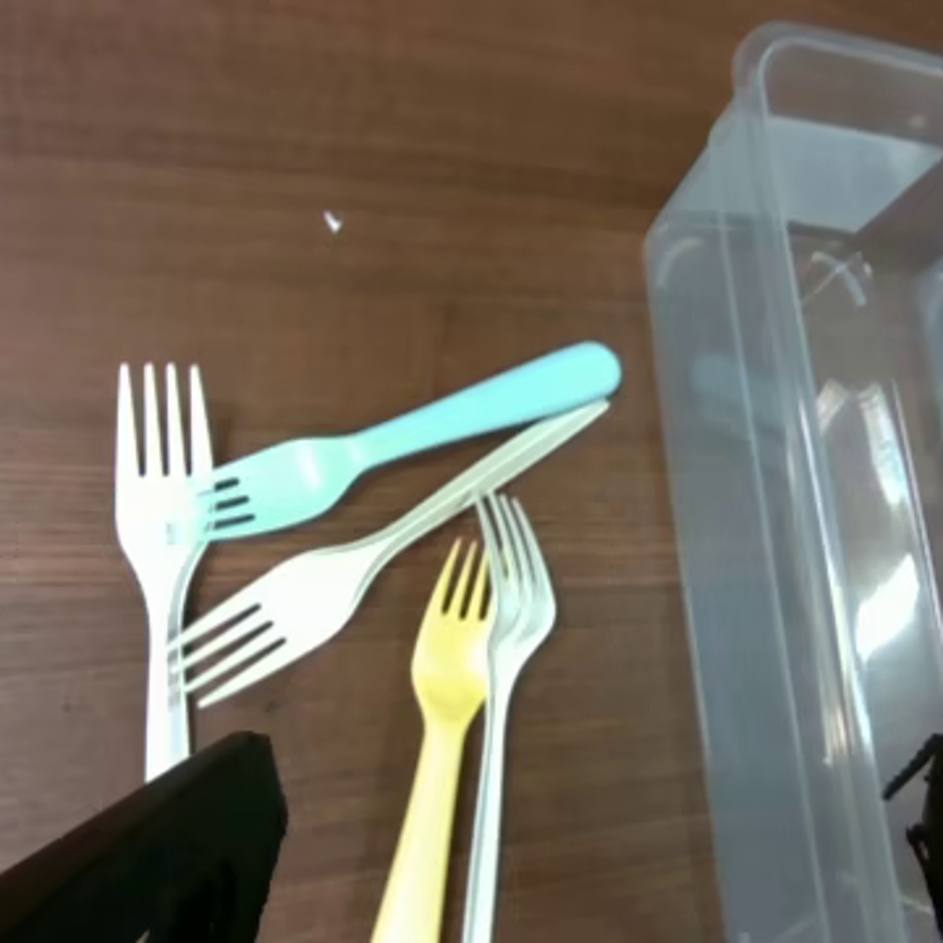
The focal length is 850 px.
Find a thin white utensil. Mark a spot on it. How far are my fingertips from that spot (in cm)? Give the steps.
Where the fingertips would meet: pixel (593, 774), depth: about 9.5 cm
Thin white utensil: pixel (281, 616), depth: about 25.3 cm
Forward = object depth - fingertip depth = 25.3 - 9.5 = 15.8 cm
Right of the fingertips: about -9.5 cm
Down from the fingertips: about 0.9 cm
Straight-line distance = sqrt(forward^2 + right^2 + down^2) = sqrt(15.8^2 + (-9.5)^2 + 0.9^2) = 18.5 cm
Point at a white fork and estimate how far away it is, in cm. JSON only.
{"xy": [161, 527], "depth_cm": 24.8}
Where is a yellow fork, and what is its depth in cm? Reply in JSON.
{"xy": [451, 656], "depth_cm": 26.7}
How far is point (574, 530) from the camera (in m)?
0.297
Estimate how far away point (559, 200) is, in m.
0.333
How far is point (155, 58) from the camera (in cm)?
29.1
